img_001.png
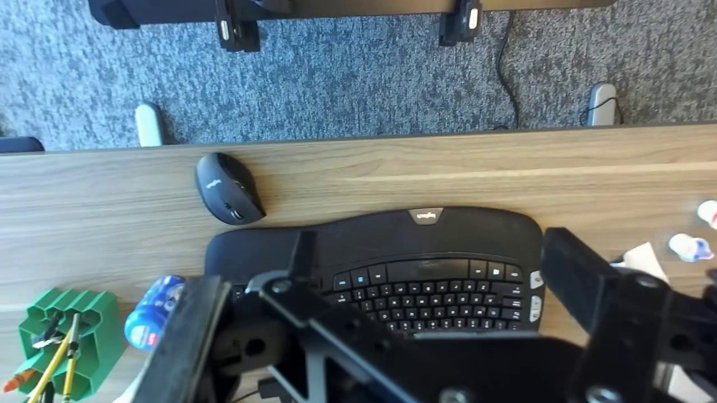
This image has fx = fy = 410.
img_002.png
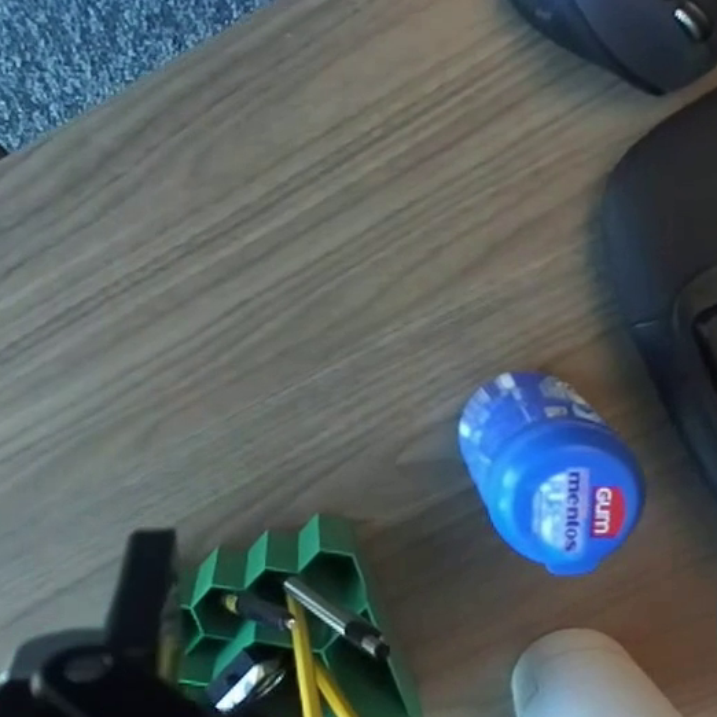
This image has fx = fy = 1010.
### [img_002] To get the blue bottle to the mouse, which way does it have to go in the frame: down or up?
up

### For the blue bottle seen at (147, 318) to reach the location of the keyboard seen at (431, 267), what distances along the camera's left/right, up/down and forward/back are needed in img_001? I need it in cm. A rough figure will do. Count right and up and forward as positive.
36, 6, 4

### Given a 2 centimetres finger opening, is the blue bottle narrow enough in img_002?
No.

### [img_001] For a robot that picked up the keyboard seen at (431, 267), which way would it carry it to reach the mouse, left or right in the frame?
left

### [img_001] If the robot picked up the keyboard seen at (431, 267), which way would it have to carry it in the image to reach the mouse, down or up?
up

